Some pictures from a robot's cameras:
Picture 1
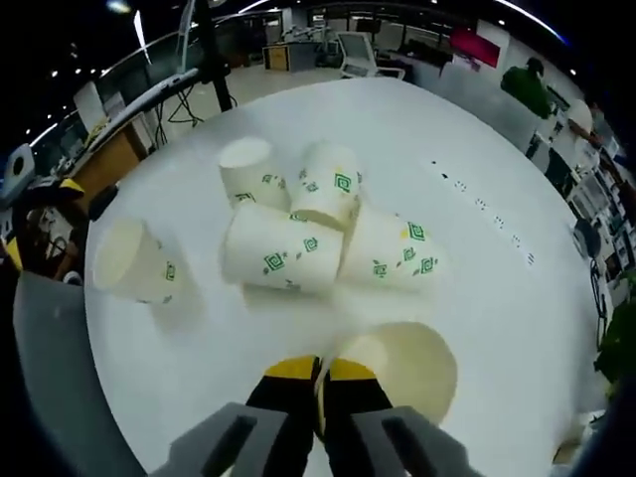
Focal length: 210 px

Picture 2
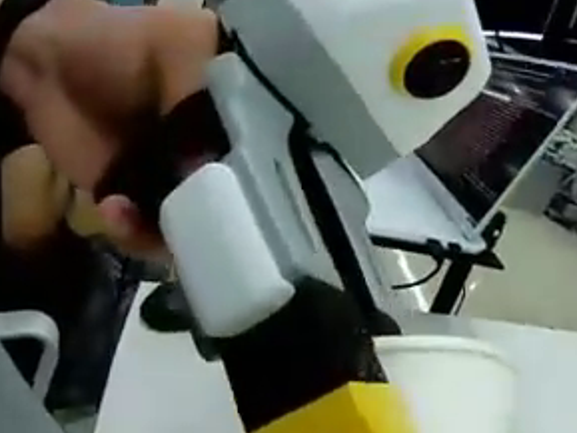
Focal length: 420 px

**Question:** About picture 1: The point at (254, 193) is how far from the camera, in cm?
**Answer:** 17.6 centimeters

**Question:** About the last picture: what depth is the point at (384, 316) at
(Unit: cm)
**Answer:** 11.4 centimeters

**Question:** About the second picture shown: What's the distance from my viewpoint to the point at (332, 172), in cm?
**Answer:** 13.6 centimeters

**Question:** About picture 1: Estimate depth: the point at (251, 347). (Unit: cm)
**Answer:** 16.1 centimeters

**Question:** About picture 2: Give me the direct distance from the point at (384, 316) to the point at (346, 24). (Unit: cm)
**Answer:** 8.2 centimeters

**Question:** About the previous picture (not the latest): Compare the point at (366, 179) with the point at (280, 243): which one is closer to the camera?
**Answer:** The point at (280, 243)

